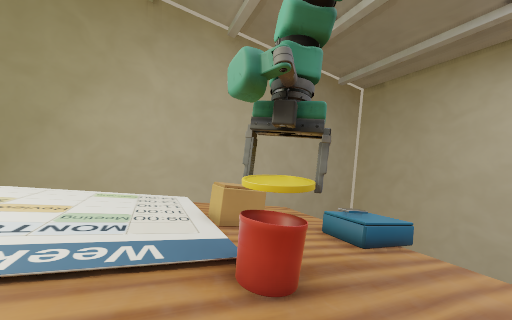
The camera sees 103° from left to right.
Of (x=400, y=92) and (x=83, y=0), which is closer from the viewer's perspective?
(x=83, y=0)

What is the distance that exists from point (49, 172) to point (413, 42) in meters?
4.782

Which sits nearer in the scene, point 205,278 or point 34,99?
point 205,278

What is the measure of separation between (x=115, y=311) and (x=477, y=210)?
3881 mm

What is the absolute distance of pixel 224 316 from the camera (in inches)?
8.13

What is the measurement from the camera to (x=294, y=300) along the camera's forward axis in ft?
0.816

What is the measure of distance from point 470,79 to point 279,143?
280.7 centimetres

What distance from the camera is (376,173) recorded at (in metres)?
3.884

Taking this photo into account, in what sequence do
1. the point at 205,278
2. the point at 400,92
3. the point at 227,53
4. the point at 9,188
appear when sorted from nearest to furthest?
the point at 205,278 → the point at 9,188 → the point at 227,53 → the point at 400,92

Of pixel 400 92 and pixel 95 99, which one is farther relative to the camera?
pixel 400 92

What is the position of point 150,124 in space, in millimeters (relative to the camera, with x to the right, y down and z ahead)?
(-1352, -455, 2644)

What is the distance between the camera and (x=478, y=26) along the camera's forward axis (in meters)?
2.317

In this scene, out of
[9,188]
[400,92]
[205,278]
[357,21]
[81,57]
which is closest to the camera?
[205,278]

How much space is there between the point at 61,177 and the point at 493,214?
504.7cm

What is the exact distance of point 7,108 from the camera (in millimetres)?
2065

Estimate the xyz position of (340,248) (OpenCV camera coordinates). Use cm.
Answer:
(19.5, 20.4, 47.5)

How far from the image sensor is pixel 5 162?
2.057 m

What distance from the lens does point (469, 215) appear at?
106.31 inches

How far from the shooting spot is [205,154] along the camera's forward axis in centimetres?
296.2

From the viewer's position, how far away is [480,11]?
227.4 centimetres

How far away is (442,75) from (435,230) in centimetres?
234.9

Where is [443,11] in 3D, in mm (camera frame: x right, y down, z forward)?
(2118, -1678, 2331)

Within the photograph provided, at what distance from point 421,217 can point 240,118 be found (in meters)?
3.169
